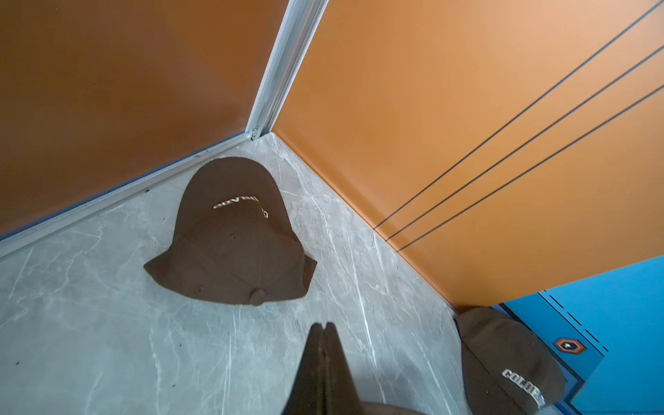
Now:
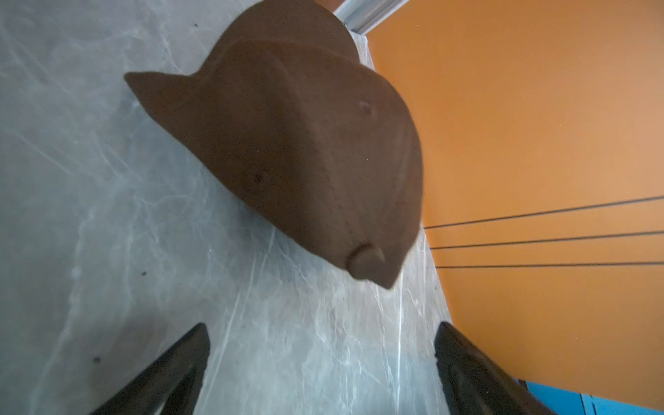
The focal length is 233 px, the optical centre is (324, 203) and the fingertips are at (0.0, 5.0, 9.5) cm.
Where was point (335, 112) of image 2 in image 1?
[217, 250]
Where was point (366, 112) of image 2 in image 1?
[231, 240]
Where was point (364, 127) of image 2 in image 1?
[234, 247]
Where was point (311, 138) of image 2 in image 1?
[212, 266]
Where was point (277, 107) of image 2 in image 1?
[196, 261]
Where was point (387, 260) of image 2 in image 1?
[264, 292]
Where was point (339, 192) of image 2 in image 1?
[228, 279]
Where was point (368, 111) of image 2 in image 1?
[234, 238]
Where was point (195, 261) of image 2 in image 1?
[202, 330]
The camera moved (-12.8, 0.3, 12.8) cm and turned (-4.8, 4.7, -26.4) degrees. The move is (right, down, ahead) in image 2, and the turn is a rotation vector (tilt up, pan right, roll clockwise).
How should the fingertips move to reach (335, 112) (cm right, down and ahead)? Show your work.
In image 1: (217, 250)
Lens distortion: small
Without the rotation = (217, 250) rotated by (4.8, -4.7, 26.4) degrees = (188, 174)
Parallax in x = 188 - 335 = -147 px
Pixels from centre = 188 - 324 = -136 px
Depth = (focal length * move right - pixels from centre * move ahead) / parallax = (233 * (-12.8) - (-136) * 12.8) / (-147) = (-2982.4 - (-1740.8)) / (-147) = -1241.6 / (-147) = 8.4 cm
Right of the camera ≈ 0.4 cm
Down from the camera ≈ -3.1 cm
Offset = (right, down, depth) - fingertips = (0.4, -3.1, 8.4) - (0.0, 5.0, 9.5) = (0.4, -8.1, -1.1) cm
Is that point where the fingertips would close? no
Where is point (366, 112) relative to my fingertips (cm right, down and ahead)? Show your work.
In image 1: (231, 240)
Lens distortion: small
Without the rotation = (231, 240) rotated by (4.8, -4.7, 26.4) degrees = (206, 171)
Parallax in x = 206 - 366 = -160 px
Pixels from centre = 206 - 324 = -118 px
Depth = (focal length * move right - pixels from centre * move ahead) / parallax = (233 * (-12.8) - (-118) * 12.8) / (-160) = (-2982.4 - (-1510.4)) / (-160) = -1472 / (-160) = 9.2 cm
Right of the camera ≈ 1.6 cm
Down from the camera ≈ -3.4 cm
Offset = (right, down, depth) - fingertips = (1.6, -3.4, 9.2) - (0.0, 5.0, 9.5) = (1.6, -8.4, -0.3) cm
Is that point where the fingertips would close? no
